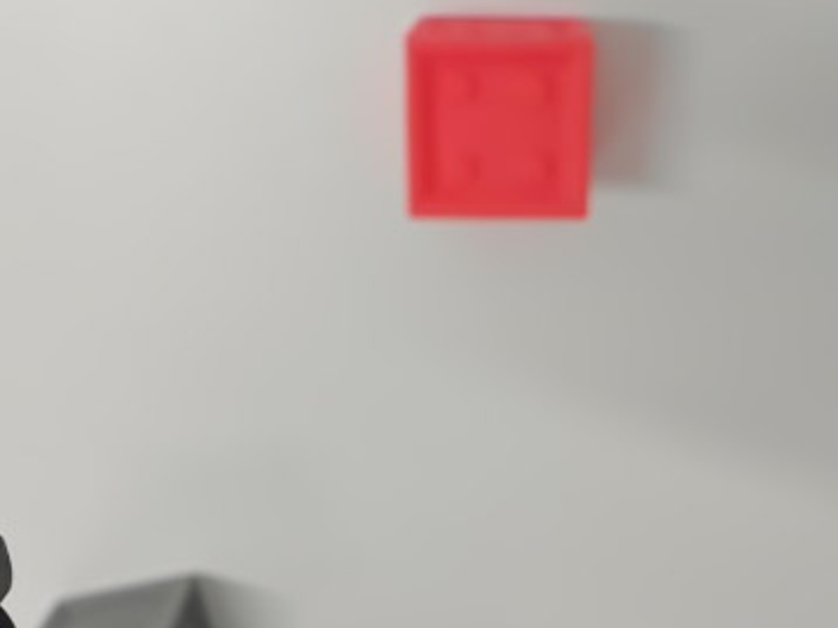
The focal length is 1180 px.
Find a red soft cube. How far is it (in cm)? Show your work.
Pixel: (499, 85)
Opposite edges: (500, 19), (500, 216)
Size in the image = 216 − 19 = 197 px
Actual size ≈ 6.1 cm
Depth = focal length × actual size / size in the image = 1180 × 6.1 / 197 = 36.5 cm
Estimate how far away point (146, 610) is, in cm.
42.6
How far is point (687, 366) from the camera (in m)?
0.418
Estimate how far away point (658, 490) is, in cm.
43.2
